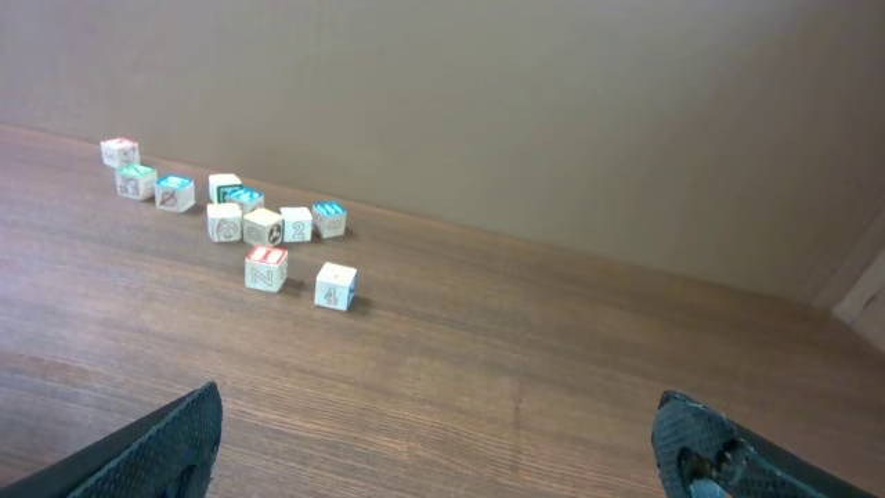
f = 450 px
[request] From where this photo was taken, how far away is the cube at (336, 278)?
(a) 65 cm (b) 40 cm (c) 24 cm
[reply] (b) 40 cm
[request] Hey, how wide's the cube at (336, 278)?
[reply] 4 cm
